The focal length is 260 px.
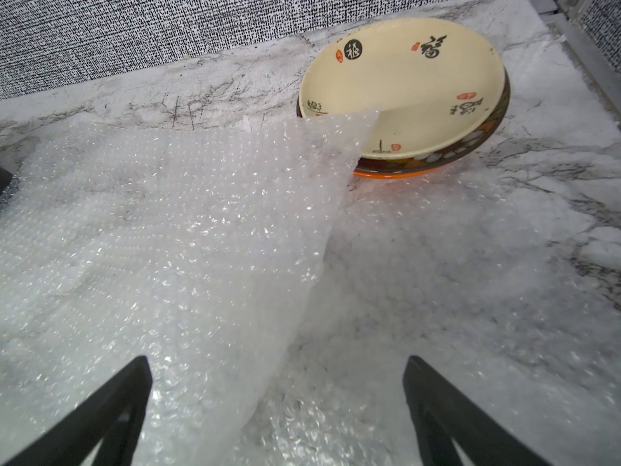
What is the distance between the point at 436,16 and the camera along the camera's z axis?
12.23 inches

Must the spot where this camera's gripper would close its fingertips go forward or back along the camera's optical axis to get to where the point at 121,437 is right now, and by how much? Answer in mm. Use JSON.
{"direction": "back", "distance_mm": 20}

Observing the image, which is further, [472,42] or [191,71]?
[191,71]

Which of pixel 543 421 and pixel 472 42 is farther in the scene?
pixel 472 42

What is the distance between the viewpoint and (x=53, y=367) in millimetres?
185

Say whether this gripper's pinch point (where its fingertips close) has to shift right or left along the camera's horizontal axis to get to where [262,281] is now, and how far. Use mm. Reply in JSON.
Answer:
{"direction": "left", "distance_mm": 26}

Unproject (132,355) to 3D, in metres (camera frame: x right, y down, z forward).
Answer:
(-0.134, 0.086, 0.183)

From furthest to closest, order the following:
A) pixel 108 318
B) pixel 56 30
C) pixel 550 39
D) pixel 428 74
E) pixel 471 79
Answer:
1. pixel 56 30
2. pixel 550 39
3. pixel 428 74
4. pixel 471 79
5. pixel 108 318

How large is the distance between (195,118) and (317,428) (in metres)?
0.308

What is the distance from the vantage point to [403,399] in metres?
0.159

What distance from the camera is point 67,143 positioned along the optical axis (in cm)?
30.7

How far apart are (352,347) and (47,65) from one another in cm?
59.5

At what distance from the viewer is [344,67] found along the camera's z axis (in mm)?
259

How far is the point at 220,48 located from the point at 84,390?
1.349 feet

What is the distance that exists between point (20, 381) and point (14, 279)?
0.102m

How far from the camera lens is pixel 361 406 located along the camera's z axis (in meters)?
0.159

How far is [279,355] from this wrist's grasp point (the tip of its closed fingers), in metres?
0.084

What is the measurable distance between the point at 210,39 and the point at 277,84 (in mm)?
153

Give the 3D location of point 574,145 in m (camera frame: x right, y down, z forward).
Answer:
(0.194, -0.061, 0.219)

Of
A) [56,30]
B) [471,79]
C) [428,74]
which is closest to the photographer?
[471,79]

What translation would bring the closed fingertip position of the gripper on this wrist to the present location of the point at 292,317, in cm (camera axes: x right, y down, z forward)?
(-0.2, 0.7, 8.9)

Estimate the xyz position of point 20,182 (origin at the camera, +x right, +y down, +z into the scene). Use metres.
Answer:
(-0.366, -0.059, 0.283)

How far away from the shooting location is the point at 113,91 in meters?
0.348

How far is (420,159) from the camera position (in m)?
0.191

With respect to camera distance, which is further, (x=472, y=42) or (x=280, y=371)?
(x=472, y=42)

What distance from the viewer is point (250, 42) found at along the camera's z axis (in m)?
0.360

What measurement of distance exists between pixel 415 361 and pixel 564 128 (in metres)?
0.236
